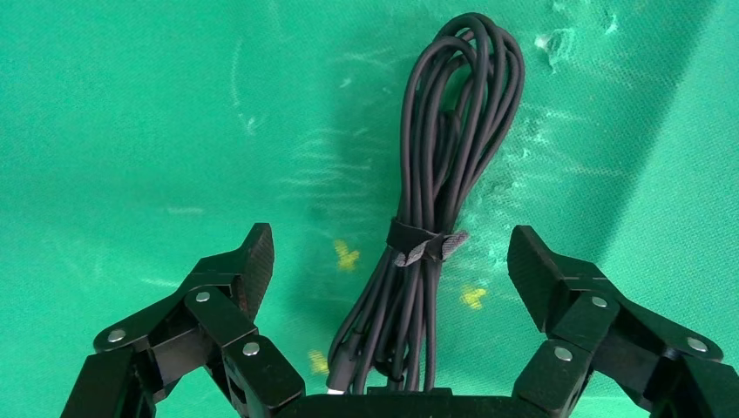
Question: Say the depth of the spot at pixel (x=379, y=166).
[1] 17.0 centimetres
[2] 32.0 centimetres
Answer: 1

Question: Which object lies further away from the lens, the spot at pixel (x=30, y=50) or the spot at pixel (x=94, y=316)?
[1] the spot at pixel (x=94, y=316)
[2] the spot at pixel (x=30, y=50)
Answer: 1

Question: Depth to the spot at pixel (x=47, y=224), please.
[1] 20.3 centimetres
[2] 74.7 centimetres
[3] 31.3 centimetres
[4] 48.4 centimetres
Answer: 1

